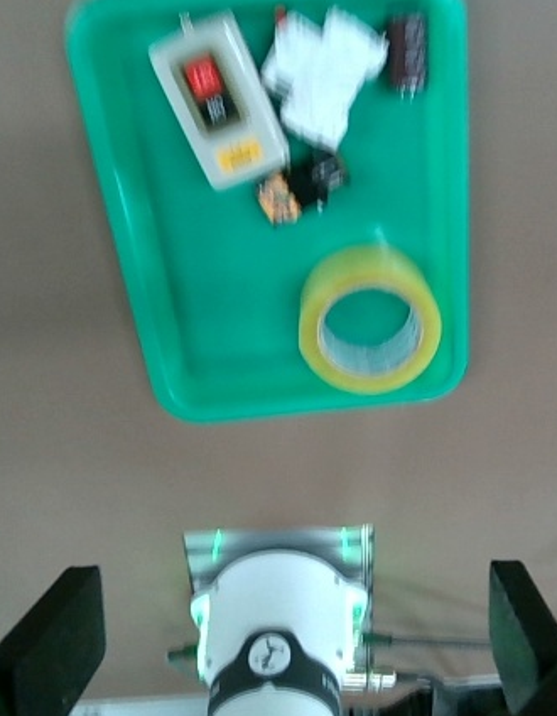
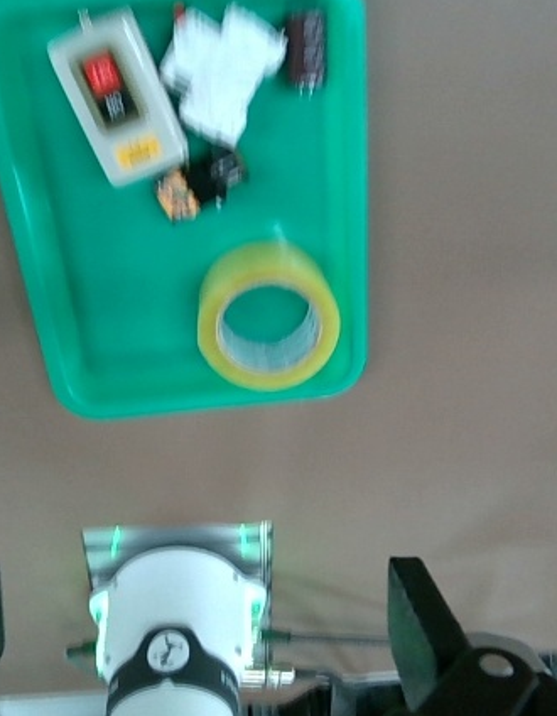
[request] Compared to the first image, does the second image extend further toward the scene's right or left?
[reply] Right.
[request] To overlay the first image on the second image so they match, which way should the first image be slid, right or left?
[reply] Left.
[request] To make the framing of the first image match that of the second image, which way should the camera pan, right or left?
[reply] Right.
